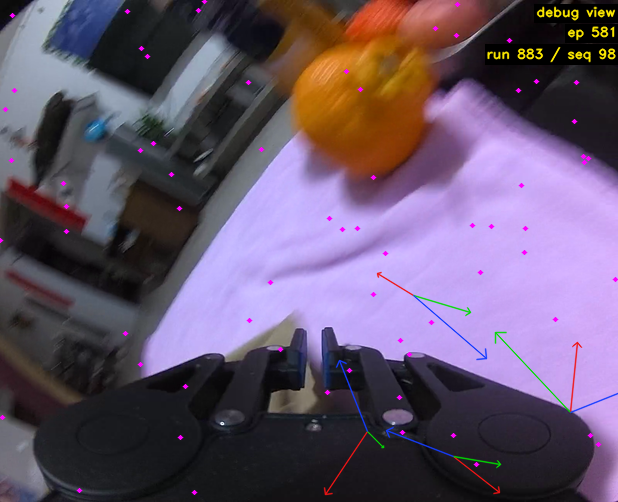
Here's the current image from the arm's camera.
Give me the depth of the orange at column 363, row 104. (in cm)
15.3 cm
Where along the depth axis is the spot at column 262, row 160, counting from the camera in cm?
158.7 cm
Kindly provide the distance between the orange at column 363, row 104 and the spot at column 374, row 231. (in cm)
9.2 cm
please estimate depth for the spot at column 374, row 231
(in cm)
20.8 cm
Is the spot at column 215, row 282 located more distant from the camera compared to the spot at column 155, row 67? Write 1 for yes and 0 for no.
0
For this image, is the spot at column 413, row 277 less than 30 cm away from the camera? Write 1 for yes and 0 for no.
1
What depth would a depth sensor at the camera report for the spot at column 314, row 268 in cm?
24.5 cm
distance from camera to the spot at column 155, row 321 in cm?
211.3 cm
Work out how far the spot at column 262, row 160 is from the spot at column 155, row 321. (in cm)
158.5 cm
